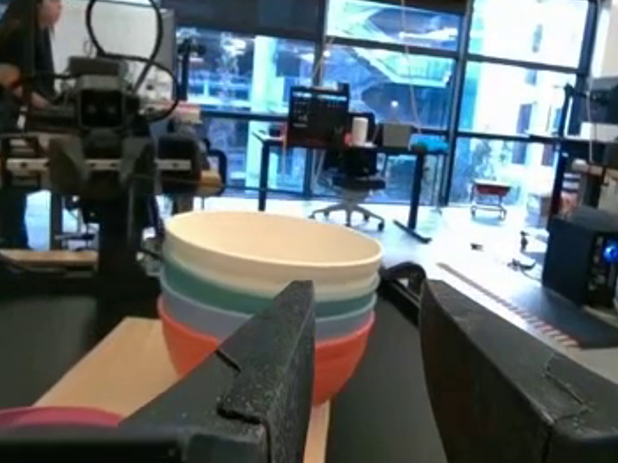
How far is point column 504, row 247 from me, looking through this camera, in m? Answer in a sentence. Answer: The distance between the lens and point column 504, row 247 is 4.39 m.
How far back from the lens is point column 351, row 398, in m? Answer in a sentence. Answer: The distance from the camera to point column 351, row 398 is 0.51 m.
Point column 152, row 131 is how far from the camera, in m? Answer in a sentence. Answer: Looking through the camera, point column 152, row 131 is about 0.61 m away.
